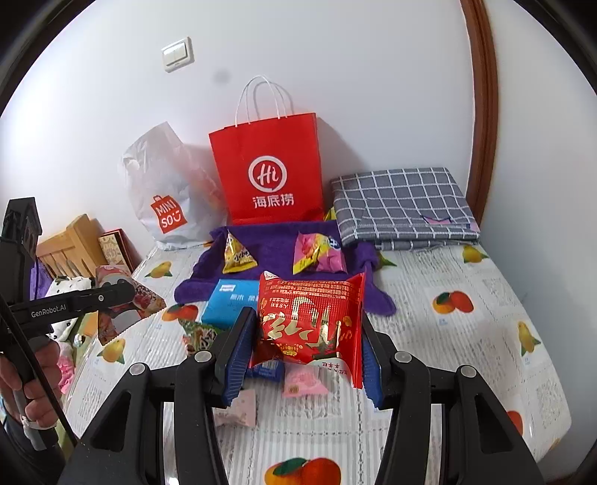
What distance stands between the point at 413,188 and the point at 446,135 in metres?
0.19

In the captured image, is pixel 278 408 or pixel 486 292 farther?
pixel 486 292

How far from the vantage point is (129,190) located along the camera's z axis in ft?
1.47

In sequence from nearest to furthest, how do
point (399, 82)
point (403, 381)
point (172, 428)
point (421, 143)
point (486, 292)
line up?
point (403, 381), point (172, 428), point (486, 292), point (399, 82), point (421, 143)

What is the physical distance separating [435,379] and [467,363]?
0.876 feet

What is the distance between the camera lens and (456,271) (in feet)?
1.24

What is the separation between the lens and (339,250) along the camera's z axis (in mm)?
403

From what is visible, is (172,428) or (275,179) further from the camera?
(275,179)

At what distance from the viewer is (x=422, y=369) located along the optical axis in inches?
2.54

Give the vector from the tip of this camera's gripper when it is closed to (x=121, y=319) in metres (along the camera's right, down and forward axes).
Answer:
(-0.162, 0.021, 0.022)

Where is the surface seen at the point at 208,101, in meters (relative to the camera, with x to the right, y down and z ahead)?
(-0.237, -0.384, 0.450)

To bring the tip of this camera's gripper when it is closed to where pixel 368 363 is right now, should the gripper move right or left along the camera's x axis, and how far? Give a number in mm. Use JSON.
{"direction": "right", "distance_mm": 24}

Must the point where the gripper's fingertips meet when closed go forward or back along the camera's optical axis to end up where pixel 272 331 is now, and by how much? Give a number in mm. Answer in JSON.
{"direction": "back", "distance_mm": 27}

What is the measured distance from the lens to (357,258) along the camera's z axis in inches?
16.55

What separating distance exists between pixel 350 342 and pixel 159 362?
34.8 cm

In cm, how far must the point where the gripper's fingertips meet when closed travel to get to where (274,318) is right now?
2.9

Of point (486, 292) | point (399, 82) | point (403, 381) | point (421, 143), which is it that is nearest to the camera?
point (403, 381)

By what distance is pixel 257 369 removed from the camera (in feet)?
0.88

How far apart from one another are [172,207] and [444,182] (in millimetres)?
693

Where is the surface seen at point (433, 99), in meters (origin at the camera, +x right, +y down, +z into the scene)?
(0.331, -0.391, 0.417)

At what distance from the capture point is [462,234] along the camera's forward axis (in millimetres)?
417

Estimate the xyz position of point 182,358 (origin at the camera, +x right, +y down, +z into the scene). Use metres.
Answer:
(-0.189, 0.164, 0.300)

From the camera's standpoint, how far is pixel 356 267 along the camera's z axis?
0.42 meters

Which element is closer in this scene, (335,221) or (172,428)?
(172,428)

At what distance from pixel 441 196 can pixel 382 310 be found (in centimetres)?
36.3

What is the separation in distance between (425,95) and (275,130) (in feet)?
1.28

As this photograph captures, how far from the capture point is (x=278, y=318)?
4.11 inches
